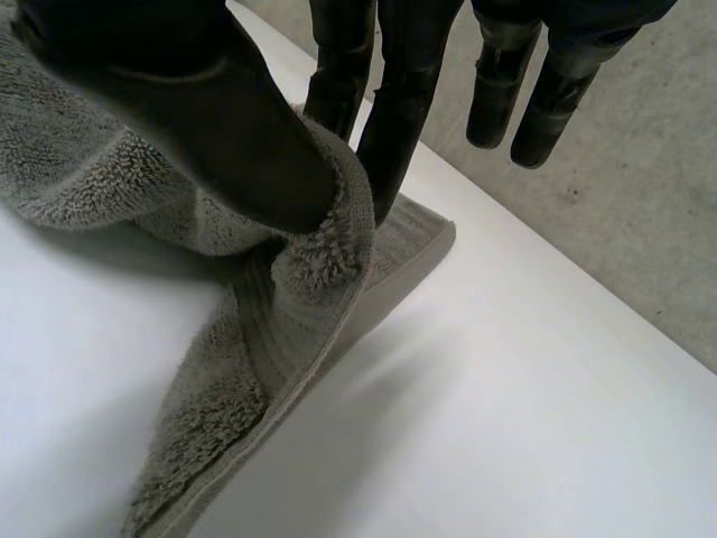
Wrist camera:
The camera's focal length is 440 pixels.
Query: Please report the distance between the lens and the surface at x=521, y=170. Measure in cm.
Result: 65.7
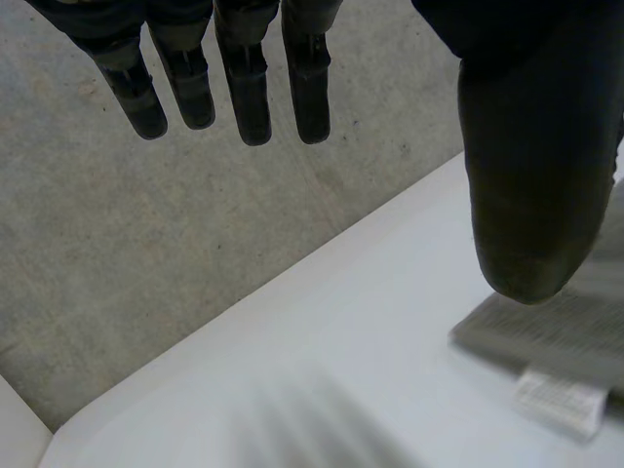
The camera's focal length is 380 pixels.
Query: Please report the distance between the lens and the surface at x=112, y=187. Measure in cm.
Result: 59.4
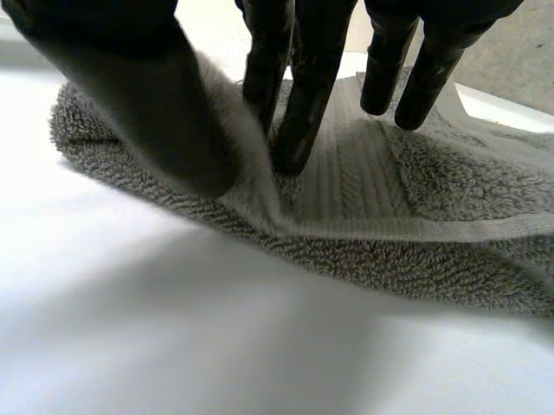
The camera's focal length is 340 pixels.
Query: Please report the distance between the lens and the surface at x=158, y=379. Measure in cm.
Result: 11.8
